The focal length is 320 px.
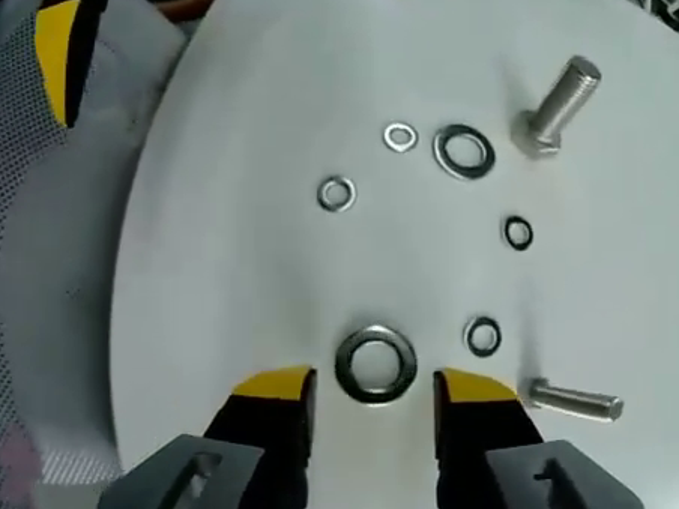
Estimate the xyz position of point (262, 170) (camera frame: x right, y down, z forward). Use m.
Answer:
(-0.041, -0.043, 0.159)

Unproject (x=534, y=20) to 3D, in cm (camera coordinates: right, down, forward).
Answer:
(17.6, -21.2, 19.1)

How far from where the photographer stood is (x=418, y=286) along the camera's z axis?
0.456ft

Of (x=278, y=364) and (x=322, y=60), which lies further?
(x=322, y=60)

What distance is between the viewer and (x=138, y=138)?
176 mm

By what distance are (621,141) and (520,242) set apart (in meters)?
0.139

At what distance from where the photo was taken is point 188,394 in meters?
0.131

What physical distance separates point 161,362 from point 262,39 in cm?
21.8

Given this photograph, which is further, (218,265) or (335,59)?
(335,59)

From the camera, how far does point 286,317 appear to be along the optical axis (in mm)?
139

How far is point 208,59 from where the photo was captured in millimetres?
188

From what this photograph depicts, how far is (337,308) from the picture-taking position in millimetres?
138

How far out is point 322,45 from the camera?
0.183 metres

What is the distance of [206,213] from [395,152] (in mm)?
103

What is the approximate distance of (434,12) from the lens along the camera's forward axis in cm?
19.1

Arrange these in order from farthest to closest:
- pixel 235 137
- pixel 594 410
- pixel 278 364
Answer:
1. pixel 235 137
2. pixel 278 364
3. pixel 594 410

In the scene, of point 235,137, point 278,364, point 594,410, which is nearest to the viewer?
point 594,410

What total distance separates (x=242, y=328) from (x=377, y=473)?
0.296ft

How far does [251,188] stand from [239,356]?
0.082 m

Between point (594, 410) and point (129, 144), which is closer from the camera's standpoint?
point (594, 410)

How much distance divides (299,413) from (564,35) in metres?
0.343

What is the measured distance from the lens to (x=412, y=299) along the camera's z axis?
0.137 metres

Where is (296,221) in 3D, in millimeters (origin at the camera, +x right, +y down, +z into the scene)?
(-20, -16, 150)
